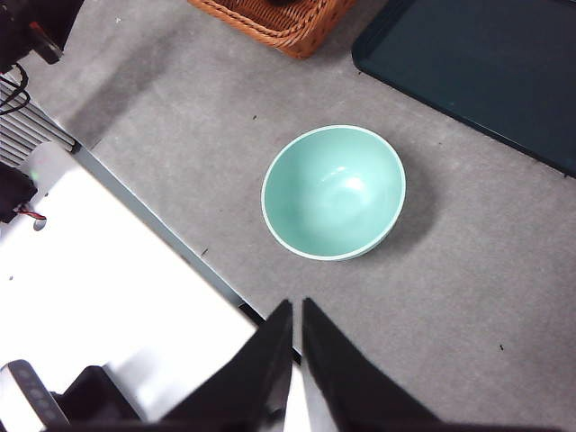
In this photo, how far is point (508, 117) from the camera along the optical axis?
360 mm

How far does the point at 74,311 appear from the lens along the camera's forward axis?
0.42 meters

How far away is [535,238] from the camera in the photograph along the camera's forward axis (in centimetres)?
32.4

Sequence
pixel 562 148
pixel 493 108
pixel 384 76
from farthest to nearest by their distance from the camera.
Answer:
pixel 384 76 → pixel 493 108 → pixel 562 148

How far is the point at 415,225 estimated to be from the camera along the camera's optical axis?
0.36 metres

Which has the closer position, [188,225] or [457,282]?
[457,282]

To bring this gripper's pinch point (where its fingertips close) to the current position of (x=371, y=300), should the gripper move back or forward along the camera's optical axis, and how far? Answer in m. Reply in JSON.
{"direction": "forward", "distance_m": 0.222}

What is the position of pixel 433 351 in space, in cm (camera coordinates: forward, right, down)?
(31.7, 10.8, 10.7)

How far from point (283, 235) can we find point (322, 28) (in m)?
0.23

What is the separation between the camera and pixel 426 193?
1.193 ft

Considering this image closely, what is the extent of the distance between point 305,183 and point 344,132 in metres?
0.06

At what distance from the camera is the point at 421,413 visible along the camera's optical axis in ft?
0.22

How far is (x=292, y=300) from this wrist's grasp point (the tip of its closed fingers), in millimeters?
247

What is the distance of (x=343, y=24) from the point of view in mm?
457

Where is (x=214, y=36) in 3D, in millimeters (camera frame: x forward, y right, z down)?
(511, -101, -224)

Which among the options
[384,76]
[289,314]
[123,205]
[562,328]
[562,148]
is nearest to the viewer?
[289,314]

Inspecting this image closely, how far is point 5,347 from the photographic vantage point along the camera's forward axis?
1.423 feet

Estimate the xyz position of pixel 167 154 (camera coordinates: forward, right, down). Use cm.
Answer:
(46.6, -14.6, -6.9)

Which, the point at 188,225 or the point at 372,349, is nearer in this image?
the point at 372,349

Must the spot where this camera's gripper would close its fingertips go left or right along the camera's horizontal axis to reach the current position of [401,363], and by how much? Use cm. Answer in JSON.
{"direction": "right", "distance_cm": 8.3}

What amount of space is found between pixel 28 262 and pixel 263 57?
35.9 centimetres

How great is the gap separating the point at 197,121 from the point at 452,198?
291 millimetres

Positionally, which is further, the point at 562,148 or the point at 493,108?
the point at 493,108

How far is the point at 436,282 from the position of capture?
1.096 ft

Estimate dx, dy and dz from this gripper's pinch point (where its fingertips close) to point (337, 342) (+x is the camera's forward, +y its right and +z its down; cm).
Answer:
(-3.0, 0.9, 0.0)

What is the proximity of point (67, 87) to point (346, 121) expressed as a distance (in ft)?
1.31

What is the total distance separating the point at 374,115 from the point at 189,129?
0.21 metres
